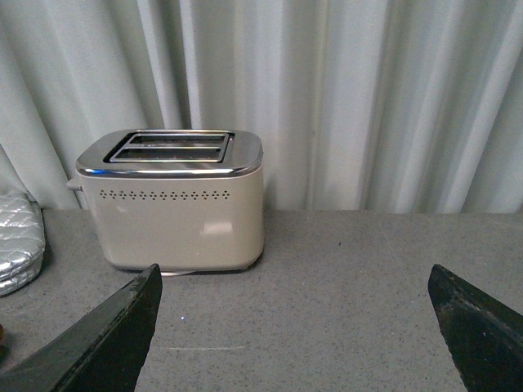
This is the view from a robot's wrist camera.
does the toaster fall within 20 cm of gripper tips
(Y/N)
N.
